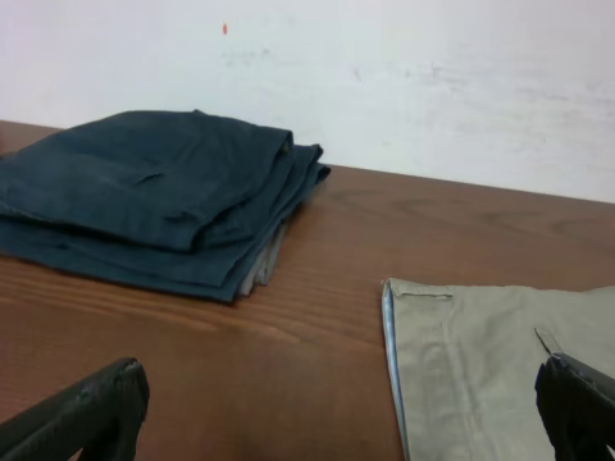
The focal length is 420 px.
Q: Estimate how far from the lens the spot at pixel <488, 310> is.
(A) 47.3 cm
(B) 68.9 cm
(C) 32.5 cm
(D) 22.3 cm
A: C
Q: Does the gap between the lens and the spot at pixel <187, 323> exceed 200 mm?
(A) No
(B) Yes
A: B
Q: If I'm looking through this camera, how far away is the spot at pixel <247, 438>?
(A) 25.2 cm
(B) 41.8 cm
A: A
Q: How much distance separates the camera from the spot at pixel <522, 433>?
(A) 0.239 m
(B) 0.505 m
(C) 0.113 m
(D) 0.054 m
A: A
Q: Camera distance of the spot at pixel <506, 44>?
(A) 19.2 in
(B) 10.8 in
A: A
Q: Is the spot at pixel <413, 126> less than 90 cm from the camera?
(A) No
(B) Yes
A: B
